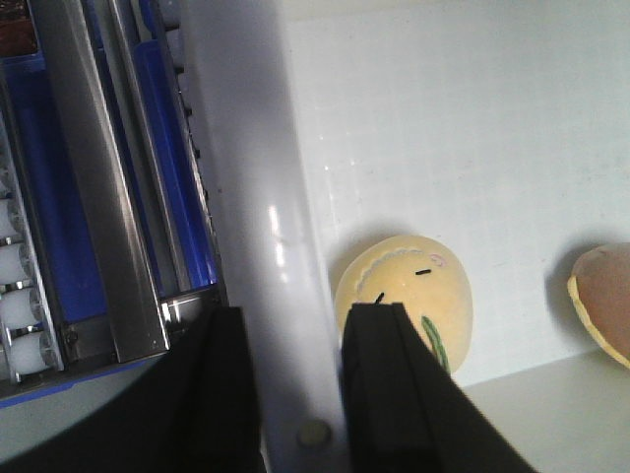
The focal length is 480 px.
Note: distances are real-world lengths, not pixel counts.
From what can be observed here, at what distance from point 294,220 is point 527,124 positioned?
1.001 ft

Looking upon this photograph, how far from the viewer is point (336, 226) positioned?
0.302 metres

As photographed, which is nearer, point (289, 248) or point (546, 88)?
point (289, 248)

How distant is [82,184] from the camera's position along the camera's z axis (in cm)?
35.7

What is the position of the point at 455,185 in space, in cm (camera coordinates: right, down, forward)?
(10.1, -1.8, 32.1)

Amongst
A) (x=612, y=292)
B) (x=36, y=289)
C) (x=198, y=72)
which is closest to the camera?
(x=198, y=72)

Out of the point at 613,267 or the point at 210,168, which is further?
the point at 613,267

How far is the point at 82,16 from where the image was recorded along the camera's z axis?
0.363m

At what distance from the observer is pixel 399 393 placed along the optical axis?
0.075 m

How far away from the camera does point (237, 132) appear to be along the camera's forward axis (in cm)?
7.2

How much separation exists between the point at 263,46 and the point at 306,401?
55 millimetres

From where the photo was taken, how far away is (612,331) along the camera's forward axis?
290 mm

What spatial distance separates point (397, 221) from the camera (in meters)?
0.312

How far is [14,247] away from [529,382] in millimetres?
373

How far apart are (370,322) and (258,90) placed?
0.161 feet

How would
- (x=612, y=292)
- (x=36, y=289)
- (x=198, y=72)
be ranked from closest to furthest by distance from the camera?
(x=198, y=72), (x=612, y=292), (x=36, y=289)

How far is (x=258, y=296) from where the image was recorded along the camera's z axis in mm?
74

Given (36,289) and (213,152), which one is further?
(36,289)

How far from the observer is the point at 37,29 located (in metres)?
0.360

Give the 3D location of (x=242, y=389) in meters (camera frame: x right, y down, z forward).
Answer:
(-0.009, 0.028, 0.078)

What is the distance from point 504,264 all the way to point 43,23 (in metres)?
0.367

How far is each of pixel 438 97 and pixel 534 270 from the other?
133 mm

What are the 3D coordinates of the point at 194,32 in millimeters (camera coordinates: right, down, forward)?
(-15, -26, 69)
